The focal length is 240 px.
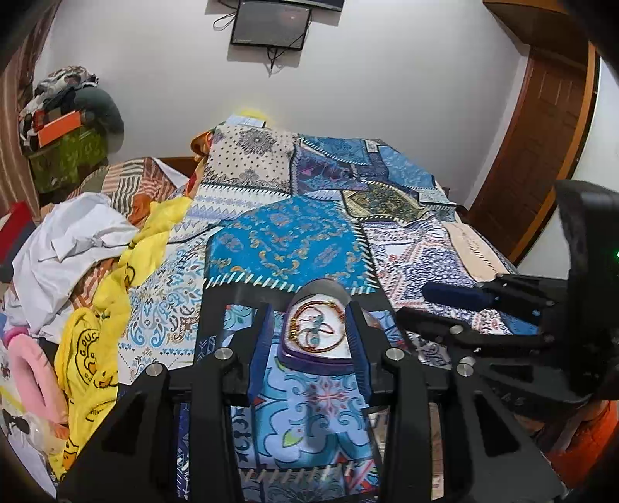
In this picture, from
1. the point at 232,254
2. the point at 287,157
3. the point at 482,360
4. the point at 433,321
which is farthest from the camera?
the point at 287,157

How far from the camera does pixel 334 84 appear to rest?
1181 mm

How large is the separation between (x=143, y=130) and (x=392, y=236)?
1578mm

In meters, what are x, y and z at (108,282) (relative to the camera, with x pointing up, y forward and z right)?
(-0.064, 0.340, -0.398)

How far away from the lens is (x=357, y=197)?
0.506 meters

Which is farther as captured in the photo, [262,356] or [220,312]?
[220,312]

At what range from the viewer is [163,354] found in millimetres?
202

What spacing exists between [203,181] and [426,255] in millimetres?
500

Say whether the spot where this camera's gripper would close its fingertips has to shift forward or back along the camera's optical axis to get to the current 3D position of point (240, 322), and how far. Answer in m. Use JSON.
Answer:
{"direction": "forward", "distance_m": 0.089}

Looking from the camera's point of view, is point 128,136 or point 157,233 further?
point 128,136

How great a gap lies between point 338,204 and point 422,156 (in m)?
1.546

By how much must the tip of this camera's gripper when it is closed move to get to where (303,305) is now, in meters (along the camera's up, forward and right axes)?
(-0.020, 0.101, -0.006)

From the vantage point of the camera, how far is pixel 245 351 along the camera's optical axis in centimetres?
8.1

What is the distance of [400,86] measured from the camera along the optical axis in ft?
3.997

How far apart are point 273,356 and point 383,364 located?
0.158 meters

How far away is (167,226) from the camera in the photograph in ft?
1.251

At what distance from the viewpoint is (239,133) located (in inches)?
21.78

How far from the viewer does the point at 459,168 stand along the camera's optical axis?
5.728 feet

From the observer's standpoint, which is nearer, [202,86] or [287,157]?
[287,157]

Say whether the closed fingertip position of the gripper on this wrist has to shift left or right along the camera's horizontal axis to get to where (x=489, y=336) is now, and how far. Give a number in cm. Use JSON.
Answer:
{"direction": "right", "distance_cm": 9.6}

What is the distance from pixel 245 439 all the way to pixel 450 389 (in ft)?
0.537

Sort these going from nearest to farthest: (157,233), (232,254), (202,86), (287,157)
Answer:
1. (232,254)
2. (157,233)
3. (287,157)
4. (202,86)

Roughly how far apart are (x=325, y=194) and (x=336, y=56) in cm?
116.0

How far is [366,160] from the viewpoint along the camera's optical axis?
78.0cm

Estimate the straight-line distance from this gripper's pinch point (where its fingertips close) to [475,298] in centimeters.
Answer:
11.8

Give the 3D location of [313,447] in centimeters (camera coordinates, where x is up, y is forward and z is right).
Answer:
(-15.7, 14.1, 0.2)

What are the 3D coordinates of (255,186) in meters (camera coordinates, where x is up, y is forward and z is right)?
(0.148, 0.534, -0.129)
